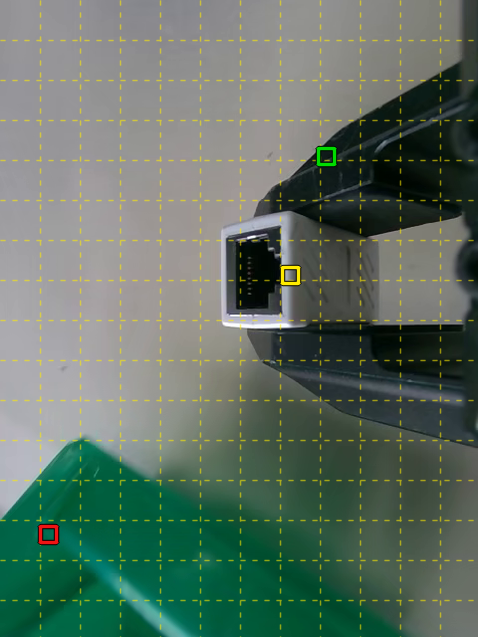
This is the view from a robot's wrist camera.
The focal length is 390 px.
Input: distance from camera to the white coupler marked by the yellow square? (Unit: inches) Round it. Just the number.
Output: 3
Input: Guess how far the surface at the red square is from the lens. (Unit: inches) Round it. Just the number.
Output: 4
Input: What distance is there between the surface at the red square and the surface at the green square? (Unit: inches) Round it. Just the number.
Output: 4
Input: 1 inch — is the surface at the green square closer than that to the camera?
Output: No.
